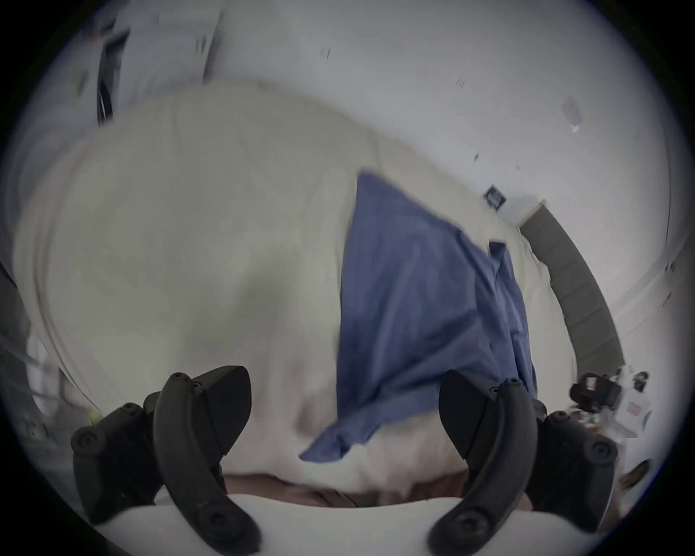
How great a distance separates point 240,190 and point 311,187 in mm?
114

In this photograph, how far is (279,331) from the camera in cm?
18.3

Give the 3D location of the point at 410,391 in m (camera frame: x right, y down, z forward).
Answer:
(0.069, 0.124, 0.196)

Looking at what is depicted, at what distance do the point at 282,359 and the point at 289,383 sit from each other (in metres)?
0.02

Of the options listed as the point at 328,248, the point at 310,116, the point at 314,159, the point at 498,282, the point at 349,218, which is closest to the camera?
the point at 328,248

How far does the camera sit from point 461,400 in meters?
0.07

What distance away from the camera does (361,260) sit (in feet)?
0.87

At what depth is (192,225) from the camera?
189 mm

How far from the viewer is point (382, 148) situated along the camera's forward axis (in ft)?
1.92

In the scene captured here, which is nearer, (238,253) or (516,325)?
(238,253)

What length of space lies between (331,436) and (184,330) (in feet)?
0.53

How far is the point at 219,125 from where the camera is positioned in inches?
11.73

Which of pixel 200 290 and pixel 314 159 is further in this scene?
pixel 314 159

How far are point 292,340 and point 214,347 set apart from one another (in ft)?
0.24

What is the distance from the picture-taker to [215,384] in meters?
0.06

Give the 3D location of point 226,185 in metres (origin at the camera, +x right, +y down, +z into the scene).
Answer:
(-0.170, -0.130, 0.236)

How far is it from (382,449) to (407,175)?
61.5 cm

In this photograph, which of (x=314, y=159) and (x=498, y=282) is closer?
(x=314, y=159)

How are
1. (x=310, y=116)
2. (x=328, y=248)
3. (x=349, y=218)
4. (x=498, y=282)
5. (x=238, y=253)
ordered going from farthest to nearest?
1. (x=310, y=116)
2. (x=498, y=282)
3. (x=349, y=218)
4. (x=328, y=248)
5. (x=238, y=253)

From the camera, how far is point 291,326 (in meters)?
0.19

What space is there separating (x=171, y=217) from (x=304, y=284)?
0.619 ft

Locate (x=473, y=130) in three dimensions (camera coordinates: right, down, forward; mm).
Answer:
(680, -808, 782)

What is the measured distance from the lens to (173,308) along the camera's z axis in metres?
0.15
